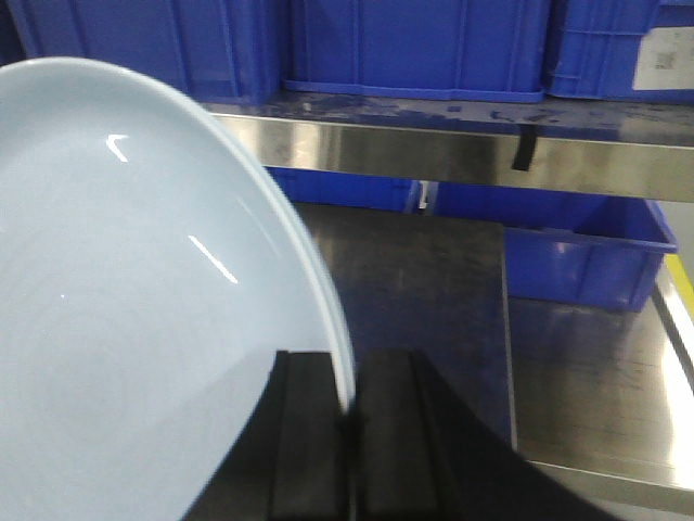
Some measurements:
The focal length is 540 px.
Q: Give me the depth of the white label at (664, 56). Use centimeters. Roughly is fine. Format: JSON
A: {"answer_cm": 66}
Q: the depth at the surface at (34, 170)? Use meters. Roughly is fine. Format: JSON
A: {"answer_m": 0.16}
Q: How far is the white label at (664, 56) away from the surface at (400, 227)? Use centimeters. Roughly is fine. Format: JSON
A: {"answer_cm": 39}
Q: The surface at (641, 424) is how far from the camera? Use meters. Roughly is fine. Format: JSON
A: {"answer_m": 0.87}
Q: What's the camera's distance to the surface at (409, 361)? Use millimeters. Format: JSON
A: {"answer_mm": 109}
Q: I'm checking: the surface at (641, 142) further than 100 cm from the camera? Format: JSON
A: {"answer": false}
